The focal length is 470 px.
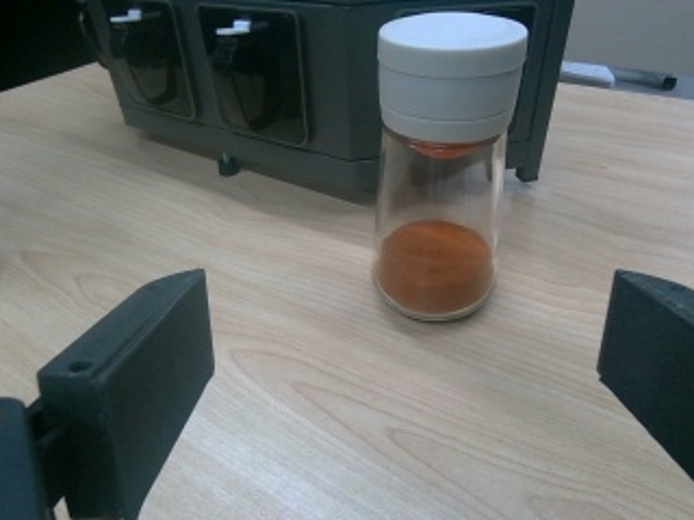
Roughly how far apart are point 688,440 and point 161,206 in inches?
11.70

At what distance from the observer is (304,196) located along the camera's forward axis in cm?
30.6

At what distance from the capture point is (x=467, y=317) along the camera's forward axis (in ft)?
0.701

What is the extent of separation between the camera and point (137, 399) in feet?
0.227

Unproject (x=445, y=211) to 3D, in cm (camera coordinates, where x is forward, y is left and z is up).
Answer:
(17.5, -3.7, 1.8)

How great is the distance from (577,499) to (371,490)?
6.6 cm

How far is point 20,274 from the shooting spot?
259mm

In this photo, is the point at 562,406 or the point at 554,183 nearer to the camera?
the point at 562,406

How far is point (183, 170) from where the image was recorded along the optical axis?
0.345 m

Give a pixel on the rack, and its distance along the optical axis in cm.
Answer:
[285,98], 26.1 cm

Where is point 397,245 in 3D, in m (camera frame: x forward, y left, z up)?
(0.193, -0.021, 0.006)

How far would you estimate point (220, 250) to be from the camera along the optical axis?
26.5cm

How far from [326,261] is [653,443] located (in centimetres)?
16.3

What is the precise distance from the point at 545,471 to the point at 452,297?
0.073 m

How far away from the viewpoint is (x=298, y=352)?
204 millimetres

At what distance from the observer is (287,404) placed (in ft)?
0.602

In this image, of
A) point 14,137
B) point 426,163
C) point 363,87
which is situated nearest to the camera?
point 426,163

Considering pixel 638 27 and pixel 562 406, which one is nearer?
pixel 562 406
